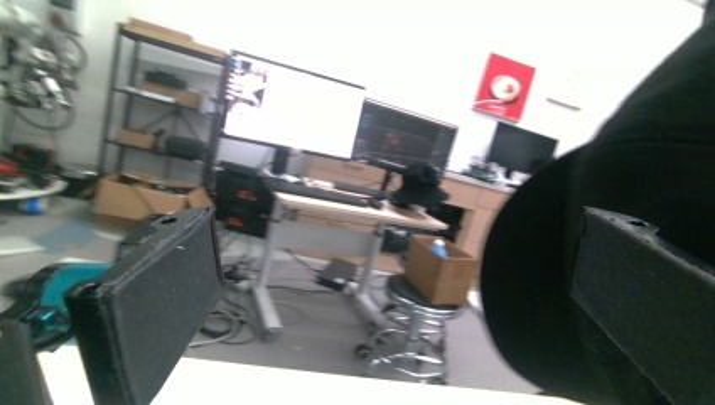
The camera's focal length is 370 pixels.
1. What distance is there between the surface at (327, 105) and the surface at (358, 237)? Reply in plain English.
Estimated: 0.75 m.
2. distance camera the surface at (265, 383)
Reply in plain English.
Around 0.42 m.
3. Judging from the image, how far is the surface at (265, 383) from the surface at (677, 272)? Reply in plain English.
Estimated: 0.44 m.
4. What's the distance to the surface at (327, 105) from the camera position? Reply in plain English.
It's 1.71 m away.
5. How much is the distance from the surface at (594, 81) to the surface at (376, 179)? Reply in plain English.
About 2.51 m.
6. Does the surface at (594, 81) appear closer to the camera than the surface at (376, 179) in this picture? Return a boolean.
False
